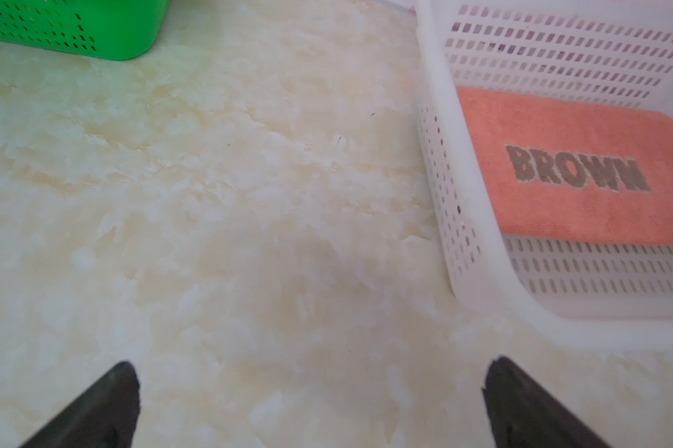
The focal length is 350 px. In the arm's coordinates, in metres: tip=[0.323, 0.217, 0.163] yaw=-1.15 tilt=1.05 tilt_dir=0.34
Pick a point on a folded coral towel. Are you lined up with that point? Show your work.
Folded coral towel: at (582, 169)
Where the gripper would land if lowered vertically: (272, 403)
Gap right in the picture ≈ 0.275 m
Gap up in the picture ≈ 0.172 m
Picture right, in the arm's axes = (cos(yaw), sin(yaw)) = (cos(-1.15), sin(-1.15)) = (0.408, -0.913)
Picture up, in the arm's axes = (-sin(yaw), cos(yaw)) = (0.913, 0.408)
Move = gap right × picture right + gap up × picture up = 0.275 × (0.408, -0.913) + 0.172 × (0.913, 0.408) = (0.269, -0.181) m
Target = tip + move = (0.323, 0.217) + (0.269, -0.181) = (0.592, 0.036) m
Distance to move = √(0.269² + (-0.181)²) = 0.324 m
Lined up (within 0.02 m)? 0.324 ≥ 0.02, so no
